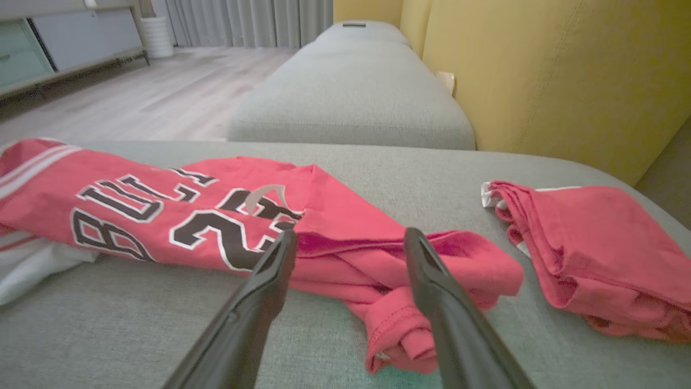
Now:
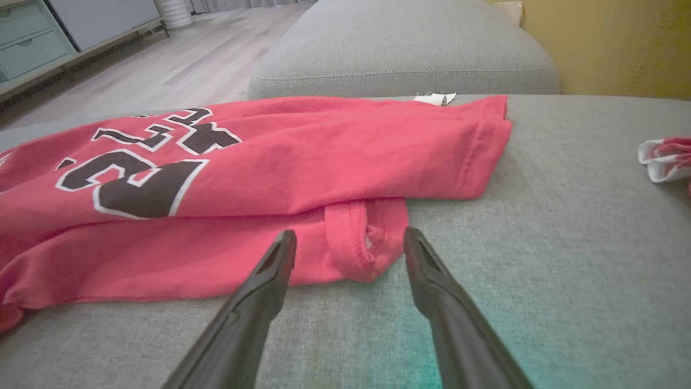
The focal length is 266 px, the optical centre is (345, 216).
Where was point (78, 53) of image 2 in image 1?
[55, 72]
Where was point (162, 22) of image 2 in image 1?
[144, 52]
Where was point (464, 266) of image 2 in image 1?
hidden
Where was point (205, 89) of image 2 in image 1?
[184, 119]
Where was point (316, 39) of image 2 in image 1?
[288, 93]
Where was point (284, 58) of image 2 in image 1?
[261, 105]
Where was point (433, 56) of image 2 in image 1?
[379, 114]
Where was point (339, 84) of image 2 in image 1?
[305, 129]
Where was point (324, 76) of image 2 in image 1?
[293, 123]
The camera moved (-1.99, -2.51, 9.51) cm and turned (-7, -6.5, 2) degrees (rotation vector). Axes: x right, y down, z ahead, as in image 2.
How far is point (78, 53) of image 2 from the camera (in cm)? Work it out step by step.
In image 1: (55, 72)
Lens distortion: too large to triangulate
Depth by eye ≈ 164.1 cm
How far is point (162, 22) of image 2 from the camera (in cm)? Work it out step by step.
In image 1: (144, 52)
Lens distortion: too large to triangulate
Depth by eye ≈ 231.9 cm
